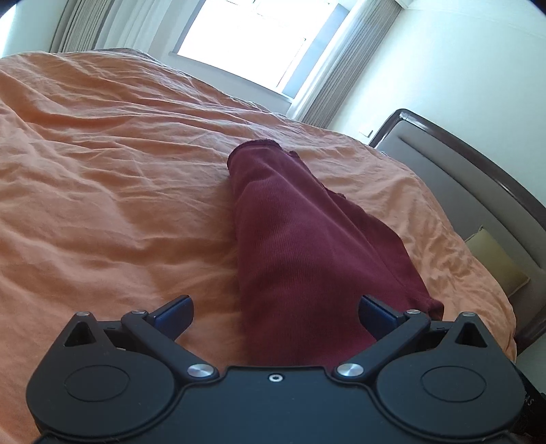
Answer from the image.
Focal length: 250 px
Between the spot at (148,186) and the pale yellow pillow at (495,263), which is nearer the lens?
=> spot at (148,186)
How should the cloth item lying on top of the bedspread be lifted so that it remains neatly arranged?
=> Gently, supporting it from beneath
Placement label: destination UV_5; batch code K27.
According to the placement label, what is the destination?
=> UV_5
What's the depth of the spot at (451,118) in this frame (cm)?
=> 140.9
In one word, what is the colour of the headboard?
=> Grey
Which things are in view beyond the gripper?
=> Bed, bedspread, folded cloth, pillow, headboard, window, curtains, walls
